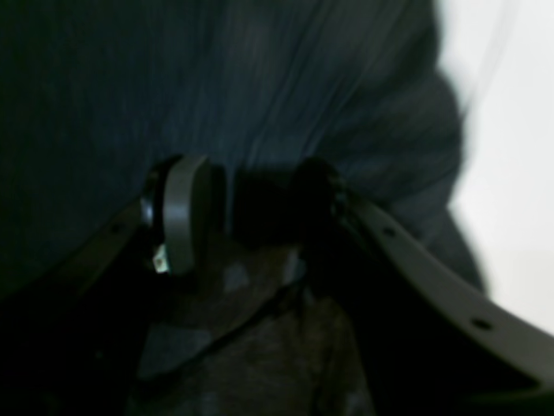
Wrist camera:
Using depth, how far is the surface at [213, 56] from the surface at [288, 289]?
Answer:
4.5 inches.
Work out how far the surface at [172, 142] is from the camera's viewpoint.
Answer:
6.2 inches.
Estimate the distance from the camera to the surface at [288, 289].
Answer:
5.7 inches.
